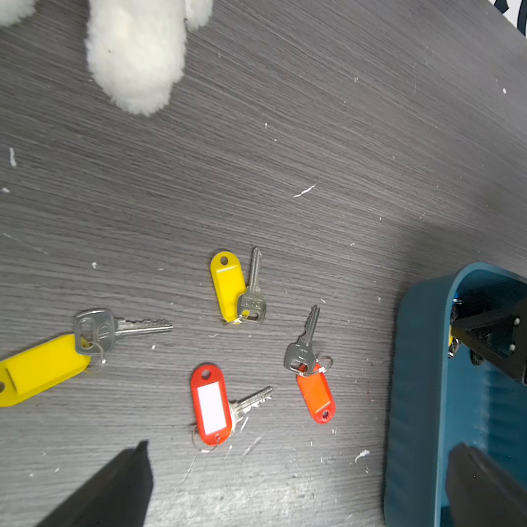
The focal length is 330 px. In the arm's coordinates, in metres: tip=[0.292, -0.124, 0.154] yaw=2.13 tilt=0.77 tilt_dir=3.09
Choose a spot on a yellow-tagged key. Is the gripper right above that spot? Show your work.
Yellow-tagged key: pixel (18, 377)
Going straight down, the gripper lands at: (187, 393)
Error right in the image ≈ -0.088 m
Error up in the image ≈ 0.015 m
Image right, in the arm's axes = (cos(yaw), sin(yaw)) = (cos(2.13), sin(2.13)) = (-0.531, 0.848)
Image up, in the arm's axes = (-sin(yaw), cos(yaw)) = (-0.848, -0.531)
Move = error right * image right + error up * image up = -0.088 * (-0.531, 0.848) + 0.015 * (-0.848, -0.531) = (0.034, -0.083) m
New position = tip + move = (0.292, -0.124) + (0.034, -0.083) = (0.326, -0.207) m
Distance to move = sqrt(0.034^2 + (-0.083)^2) = 0.090 m
Lined up (within 0.02 m)? 0.090 >= 0.02, so no
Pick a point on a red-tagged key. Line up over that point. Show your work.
Red-tagged key: pixel (315, 389)
Going straight down, the gripper lands at: (187, 393)
Error right in the image ≈ 0.098 m
Error up in the image ≈ -0.005 m
Image right, in the arm's axes = (cos(yaw), sin(yaw)) = (cos(2.13), sin(2.13)) = (-0.531, 0.848)
Image up, in the arm's axes = (-sin(yaw), cos(yaw)) = (-0.848, -0.531)
Move = error right * image right + error up * image up = 0.098 * (-0.531, 0.848) + (-0.005) * (-0.848, -0.531) = (-0.048, 0.086) m
New position = tip + move = (0.292, -0.124) + (-0.048, 0.086) = (0.244, -0.038) m
Distance to move = sqrt((-0.048)^2 + 0.086^2) = 0.098 m
Lined up already (within 0.02 m)? 0.098 >= 0.02, so no
